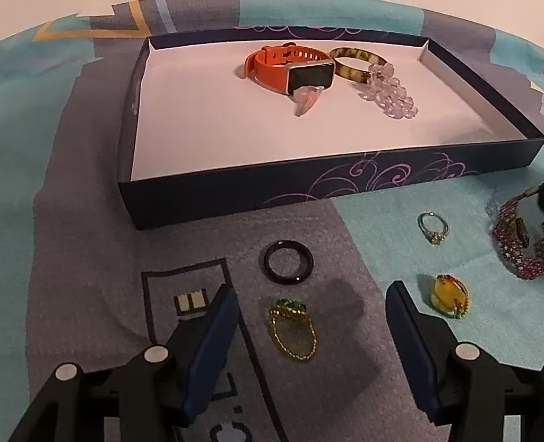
Give the 3D distance separating the surface at (x=167, y=393) and the surface at (x=307, y=5). (Unit: inches)
The surface at (x=167, y=393) and the surface at (x=307, y=5) are 15.3 in apart.

Quick one: the surface at (x=381, y=430) nearer the lens than the surface at (x=66, y=366)?
nope

camera to the surface at (x=433, y=156) distance pls
(Unit: inches)
As far as I can tell, the surface at (x=433, y=156) is 6.5 in from the camera.

What depth does the camera see the surface at (x=167, y=393) at, in inches?
The z-distance from the camera to the surface at (x=167, y=393) is 2.7 in.

How far from the camera would you say the surface at (x=419, y=357) is, in inches?
The depth of the surface at (x=419, y=357) is 3.0 in.

